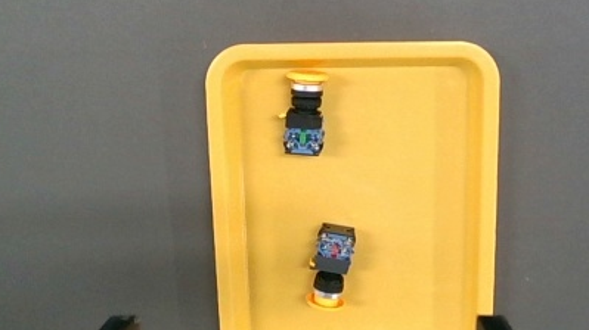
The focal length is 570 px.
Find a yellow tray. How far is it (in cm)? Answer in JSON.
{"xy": [405, 173], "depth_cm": 55.6}
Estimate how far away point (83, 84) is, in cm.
55.6
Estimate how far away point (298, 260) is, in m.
0.574
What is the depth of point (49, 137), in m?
0.566
